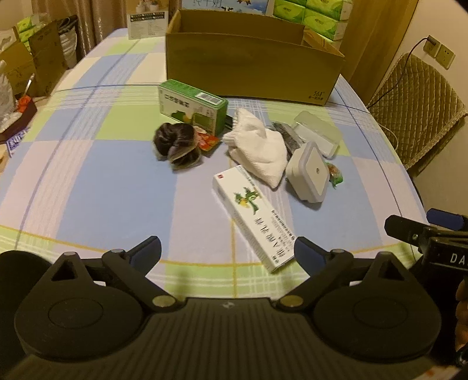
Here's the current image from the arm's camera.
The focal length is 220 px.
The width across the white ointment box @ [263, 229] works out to 43 mm.
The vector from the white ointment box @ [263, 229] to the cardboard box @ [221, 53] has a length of 283 mm.
